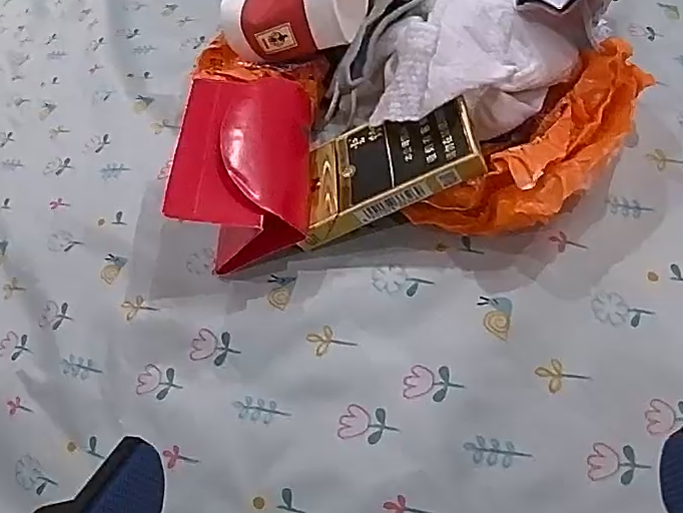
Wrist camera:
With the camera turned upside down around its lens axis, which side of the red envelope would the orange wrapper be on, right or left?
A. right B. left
B.
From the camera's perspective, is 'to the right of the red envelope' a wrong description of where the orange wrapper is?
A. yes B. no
B.
